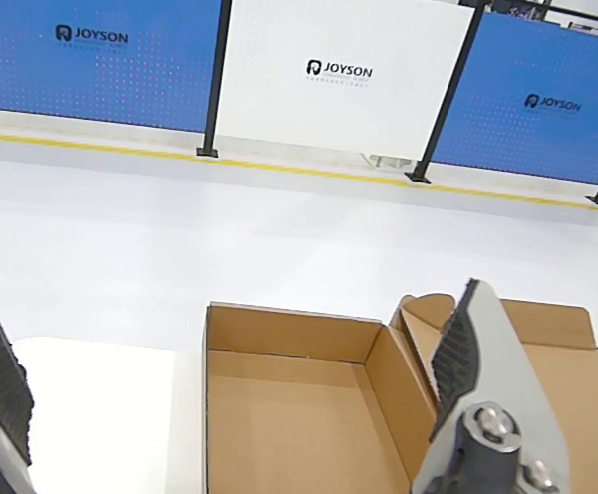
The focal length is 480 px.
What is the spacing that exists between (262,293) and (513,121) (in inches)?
90.75

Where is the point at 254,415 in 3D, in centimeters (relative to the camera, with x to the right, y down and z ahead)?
(-4.5, 17.5, 49.0)

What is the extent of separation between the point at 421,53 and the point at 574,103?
108.7cm

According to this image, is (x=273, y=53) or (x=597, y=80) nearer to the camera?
(x=273, y=53)

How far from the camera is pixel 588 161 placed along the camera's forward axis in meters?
3.53

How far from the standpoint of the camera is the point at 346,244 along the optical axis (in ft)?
7.54

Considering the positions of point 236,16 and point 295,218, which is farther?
point 236,16

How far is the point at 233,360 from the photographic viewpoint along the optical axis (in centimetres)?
54.5

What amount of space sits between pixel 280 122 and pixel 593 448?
269.2cm

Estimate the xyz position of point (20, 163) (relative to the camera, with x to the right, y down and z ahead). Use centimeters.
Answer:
(-140.7, -43.2, 223.0)

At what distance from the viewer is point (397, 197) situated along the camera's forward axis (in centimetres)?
292.9

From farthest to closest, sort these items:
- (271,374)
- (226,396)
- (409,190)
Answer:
(409,190) > (271,374) > (226,396)

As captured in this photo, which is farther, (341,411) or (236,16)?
(236,16)

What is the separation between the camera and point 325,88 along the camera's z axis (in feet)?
9.62

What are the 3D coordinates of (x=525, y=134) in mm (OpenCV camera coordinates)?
(1449, -725, 3343)

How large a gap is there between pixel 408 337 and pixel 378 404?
8.2 centimetres

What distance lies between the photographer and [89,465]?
1.293 ft

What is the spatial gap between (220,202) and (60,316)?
109.0 cm

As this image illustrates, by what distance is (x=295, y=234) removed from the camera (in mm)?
2268

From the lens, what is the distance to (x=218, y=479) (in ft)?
1.37

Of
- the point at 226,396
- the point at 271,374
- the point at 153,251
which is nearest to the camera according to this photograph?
the point at 226,396

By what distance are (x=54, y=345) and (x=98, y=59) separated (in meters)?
2.50

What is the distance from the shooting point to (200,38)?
8.576ft
